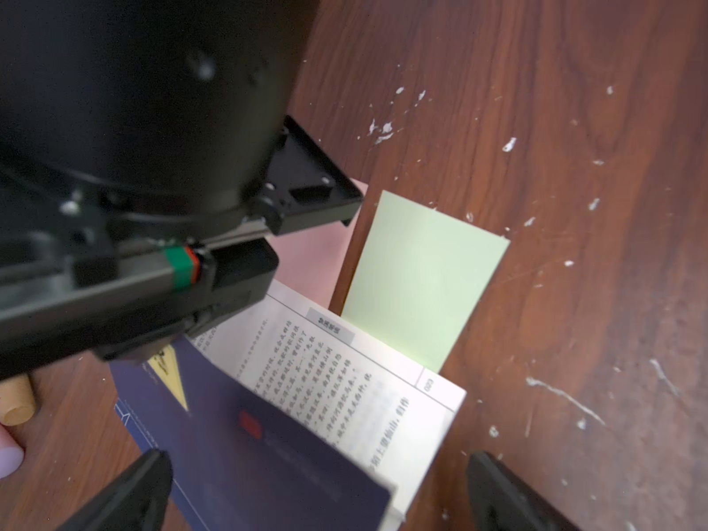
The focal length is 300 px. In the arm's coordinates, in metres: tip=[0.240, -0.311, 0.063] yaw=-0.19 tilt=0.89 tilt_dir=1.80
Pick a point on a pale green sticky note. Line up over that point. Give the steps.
Pale green sticky note: at (423, 275)
Spot straight below the gripper: (368, 428)
Offset right in the picture ≈ 0.032 m
Offset up in the picture ≈ 0.064 m
Picture right, in the arm's axes = (cos(yaw), sin(yaw)) = (cos(-0.19), sin(-0.19)) = (0.982, -0.189)
Picture up, in the arm's axes = (-sin(yaw), cos(yaw)) = (0.189, 0.982)
Move = offset right × picture right + offset up × picture up = 0.032 × (0.982, -0.189) + 0.064 × (0.189, 0.982) = (0.044, 0.057) m
Target = tip + move = (0.240, -0.311) + (0.044, 0.057) = (0.284, -0.254) m
Length of the move = √(0.044² + 0.057²) = 0.072 m
Lined up to begin with (within 0.02 m)? 0.072 ≥ 0.02, so no
